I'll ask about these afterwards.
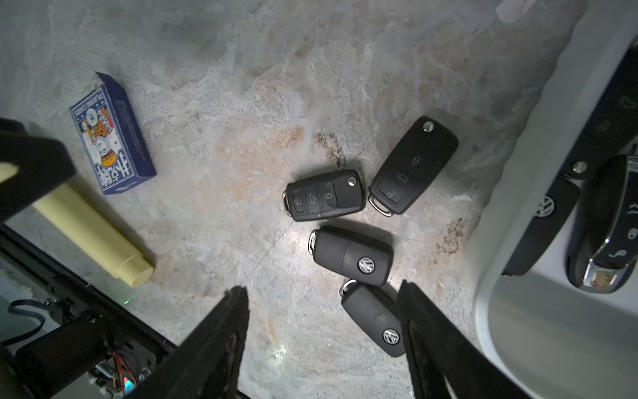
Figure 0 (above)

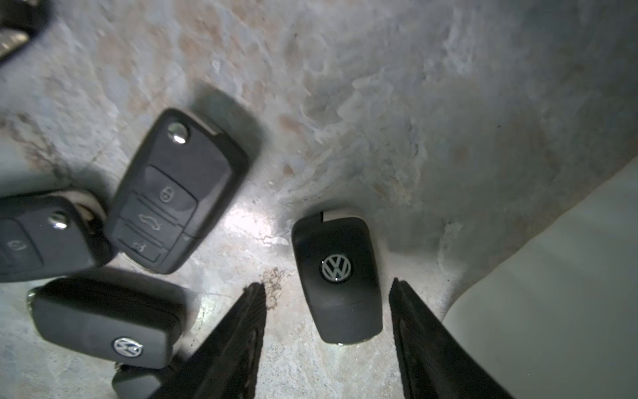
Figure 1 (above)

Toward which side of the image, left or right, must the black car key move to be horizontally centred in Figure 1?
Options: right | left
right
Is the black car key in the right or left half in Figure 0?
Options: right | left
right
